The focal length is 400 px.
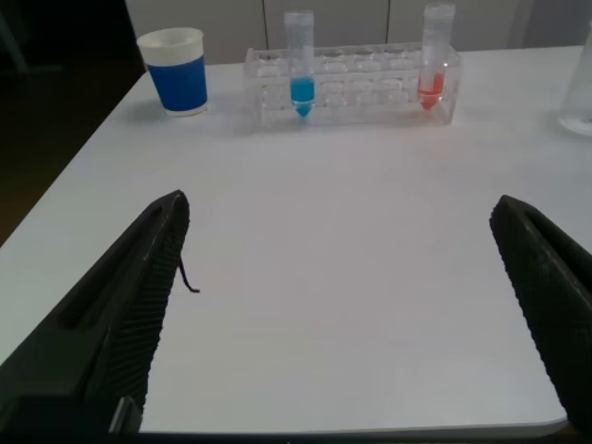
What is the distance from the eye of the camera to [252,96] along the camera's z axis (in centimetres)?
46.1

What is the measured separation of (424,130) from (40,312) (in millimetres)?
409

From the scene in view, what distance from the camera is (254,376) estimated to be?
0.789 ft

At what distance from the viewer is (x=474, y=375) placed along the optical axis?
232mm

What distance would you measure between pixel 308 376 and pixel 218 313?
0.256ft

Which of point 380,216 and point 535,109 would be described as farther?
point 535,109

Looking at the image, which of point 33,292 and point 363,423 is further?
point 33,292

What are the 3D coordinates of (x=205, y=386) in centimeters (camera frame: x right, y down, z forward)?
(-5.4, 9.8, 23.8)

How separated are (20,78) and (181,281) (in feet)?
10.82

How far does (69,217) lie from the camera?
36.9 cm

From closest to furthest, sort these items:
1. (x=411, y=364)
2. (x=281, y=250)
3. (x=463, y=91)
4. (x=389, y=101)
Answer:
(x=411, y=364), (x=281, y=250), (x=389, y=101), (x=463, y=91)

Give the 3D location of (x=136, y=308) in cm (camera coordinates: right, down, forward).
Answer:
(-3.2, 1.8, 8.2)

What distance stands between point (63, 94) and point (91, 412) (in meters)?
3.00

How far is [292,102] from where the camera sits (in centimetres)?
45.8

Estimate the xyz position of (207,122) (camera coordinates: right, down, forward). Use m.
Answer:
(-0.110, -0.124, 0.500)

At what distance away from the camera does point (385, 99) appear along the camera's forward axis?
1.521ft

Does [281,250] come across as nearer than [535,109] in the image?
Yes

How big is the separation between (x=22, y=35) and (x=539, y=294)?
3.77m

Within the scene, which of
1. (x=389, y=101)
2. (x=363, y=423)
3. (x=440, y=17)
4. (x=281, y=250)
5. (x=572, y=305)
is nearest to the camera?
(x=572, y=305)

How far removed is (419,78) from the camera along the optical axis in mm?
443

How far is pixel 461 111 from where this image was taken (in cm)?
48.5

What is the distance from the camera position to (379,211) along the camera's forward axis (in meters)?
0.35

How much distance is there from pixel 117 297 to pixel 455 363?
219 millimetres
